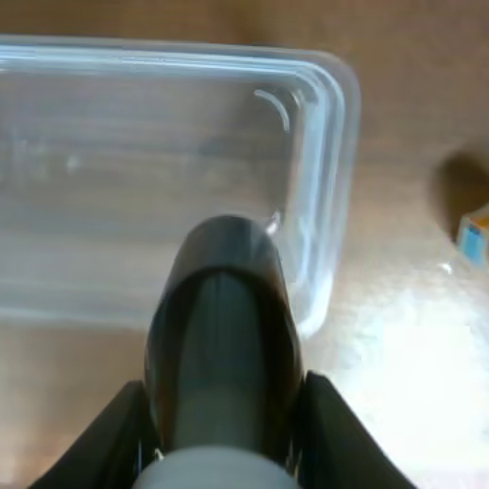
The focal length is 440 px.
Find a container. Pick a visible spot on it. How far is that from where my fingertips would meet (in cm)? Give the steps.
Where the fingertips would meet: pixel (204, 404), depth ≈ 9.5 cm
Container: pixel (6, 165), depth ≈ 30.9 cm
Ahead = object depth − fingertip depth = 30.9 − 9.5 = 21.4 cm
Right of the fingertips ≈ -14.0 cm
Down from the fingertips ≈ -9.0 cm
Straight-line distance = √(ahead² + right² + down²) = √(21.4² + (-14.0)² + (-9.0)²) = 27.1 cm
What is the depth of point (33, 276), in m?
0.335
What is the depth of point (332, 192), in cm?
29.6
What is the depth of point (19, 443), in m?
0.390
